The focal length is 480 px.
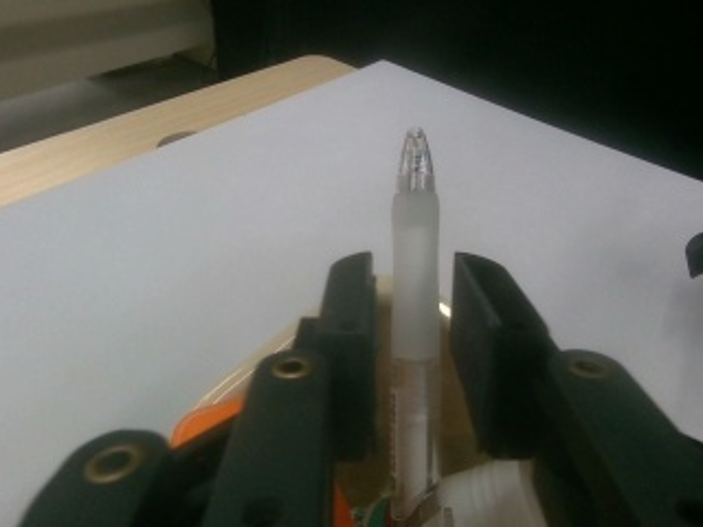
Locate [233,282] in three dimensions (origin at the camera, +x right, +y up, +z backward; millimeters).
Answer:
(-66, -11, -271)

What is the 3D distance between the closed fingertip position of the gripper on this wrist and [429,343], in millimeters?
26

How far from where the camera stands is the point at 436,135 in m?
0.41

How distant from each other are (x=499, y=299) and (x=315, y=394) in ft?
0.13

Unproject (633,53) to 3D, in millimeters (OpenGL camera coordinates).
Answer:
(388, 288, -637)

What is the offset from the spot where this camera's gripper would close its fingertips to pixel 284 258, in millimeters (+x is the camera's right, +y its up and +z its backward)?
(-53, 11, -174)

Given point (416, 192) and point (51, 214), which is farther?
point (51, 214)

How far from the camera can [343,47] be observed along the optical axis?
1.10 meters

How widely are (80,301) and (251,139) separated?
18.7 centimetres

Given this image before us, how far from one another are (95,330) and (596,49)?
2.379ft

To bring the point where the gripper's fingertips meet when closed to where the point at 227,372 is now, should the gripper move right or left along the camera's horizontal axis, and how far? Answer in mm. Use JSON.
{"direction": "left", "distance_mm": 72}

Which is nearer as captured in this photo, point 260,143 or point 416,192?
point 416,192

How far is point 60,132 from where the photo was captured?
158.5 centimetres

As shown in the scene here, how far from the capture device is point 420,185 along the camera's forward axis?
0.09m

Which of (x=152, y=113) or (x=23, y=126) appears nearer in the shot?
(x=152, y=113)

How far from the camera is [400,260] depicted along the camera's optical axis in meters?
0.09

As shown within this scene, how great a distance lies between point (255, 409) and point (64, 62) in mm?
1586

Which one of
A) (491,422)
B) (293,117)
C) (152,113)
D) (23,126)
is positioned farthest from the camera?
(23,126)

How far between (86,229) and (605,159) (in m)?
0.40

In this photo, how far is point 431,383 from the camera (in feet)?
0.29

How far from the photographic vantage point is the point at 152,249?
0.932ft

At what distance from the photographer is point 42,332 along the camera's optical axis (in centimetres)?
23.6

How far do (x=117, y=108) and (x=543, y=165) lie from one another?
1729 mm

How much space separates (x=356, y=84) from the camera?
47.4 cm

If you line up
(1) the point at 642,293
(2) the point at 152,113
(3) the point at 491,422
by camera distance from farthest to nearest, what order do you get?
(2) the point at 152,113 > (1) the point at 642,293 > (3) the point at 491,422

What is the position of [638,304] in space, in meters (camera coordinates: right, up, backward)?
(0.173, -0.025, -0.280)

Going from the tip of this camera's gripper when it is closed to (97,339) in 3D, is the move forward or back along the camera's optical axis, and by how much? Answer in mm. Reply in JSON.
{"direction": "forward", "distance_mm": 123}
